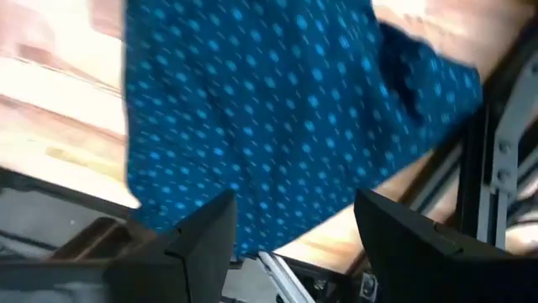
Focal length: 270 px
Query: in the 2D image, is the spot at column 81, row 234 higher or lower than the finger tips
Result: lower
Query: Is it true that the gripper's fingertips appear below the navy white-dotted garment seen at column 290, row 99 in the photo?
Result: yes
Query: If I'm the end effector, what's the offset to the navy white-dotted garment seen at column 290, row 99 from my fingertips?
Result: left by 1 mm, then up by 26 mm, then forward by 79 mm
